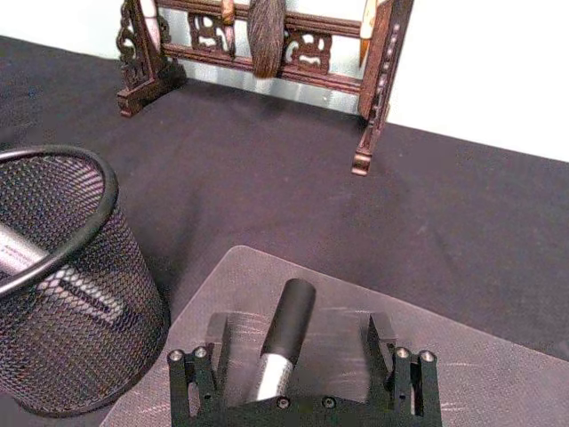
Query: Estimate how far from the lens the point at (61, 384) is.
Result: 0.146 m
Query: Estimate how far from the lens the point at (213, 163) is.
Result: 0.311 m
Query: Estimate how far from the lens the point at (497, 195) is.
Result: 0.284 m
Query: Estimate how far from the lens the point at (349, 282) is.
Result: 0.222 m
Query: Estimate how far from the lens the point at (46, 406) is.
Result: 0.157 m
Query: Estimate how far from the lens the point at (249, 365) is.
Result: 0.183 m
